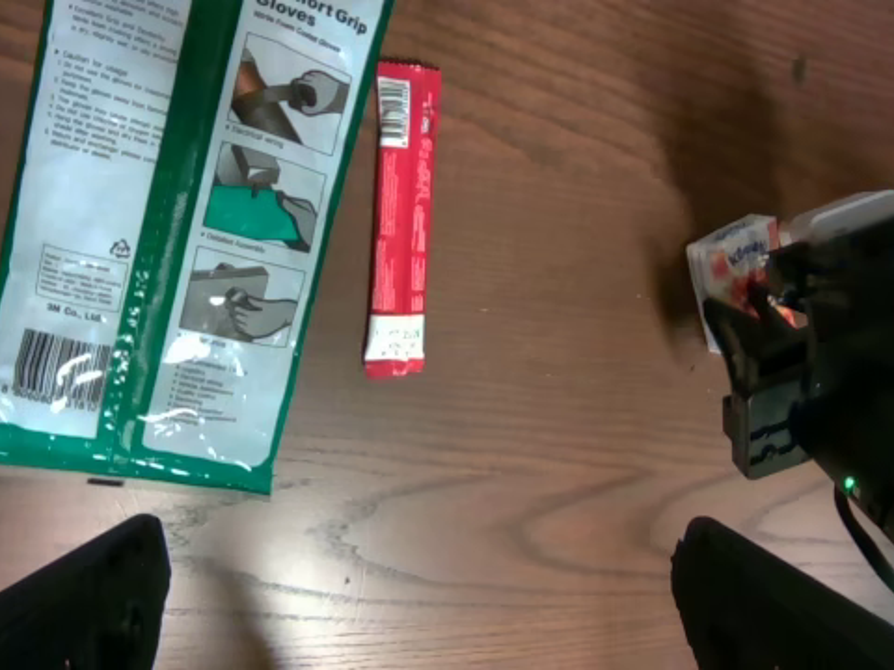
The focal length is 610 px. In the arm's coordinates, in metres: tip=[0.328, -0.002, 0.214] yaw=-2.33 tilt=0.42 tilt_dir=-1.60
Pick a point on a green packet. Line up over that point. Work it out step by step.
Green packet: pixel (194, 118)
Where the gripper would land: (277, 331)
Error right in the image ≈ -0.033 m
Error up in the image ≈ 0.096 m
Image right, in the arm's axes = (cos(yaw), sin(yaw)) = (cos(-2.33), sin(-2.33)) = (-0.688, -0.725)
Image up, in the arm's axes = (-sin(yaw), cos(yaw)) = (0.725, -0.688)
Move = error right · image right + error up · image up = -0.033 · (-0.688, -0.725) + 0.096 · (0.725, -0.688) = (0.092, -0.042) m
Goal = tip + move = (0.328, -0.002) + (0.092, -0.042) = (0.420, -0.044) m
Length of the move = √(0.092² + (-0.042)²) = 0.101 m
Lined up to begin with (within 0.02 m)? 0.101 ≥ 0.02, so no
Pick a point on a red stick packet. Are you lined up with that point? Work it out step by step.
Red stick packet: pixel (408, 80)
Where the gripper would land: (277, 331)
Error right in the image ≈ 0.067 m
Error up in the image ≈ 0.120 m
Image right, in the arm's axes = (cos(yaw), sin(yaw)) = (cos(-2.33), sin(-2.33)) = (-0.688, -0.725)
Image up, in the arm's axes = (-sin(yaw), cos(yaw)) = (0.725, -0.688)
Move = error right · image right + error up · image up = 0.067 · (-0.688, -0.725) + 0.120 · (0.725, -0.688) = (0.041, -0.131) m
Goal = tip + move = (0.328, -0.002) + (0.041, -0.131) = (0.369, -0.133) m
Length of the move = √(0.041² + (-0.131)²) = 0.137 m
Lined up (within 0.02 m)? 0.137 ≥ 0.02, so no
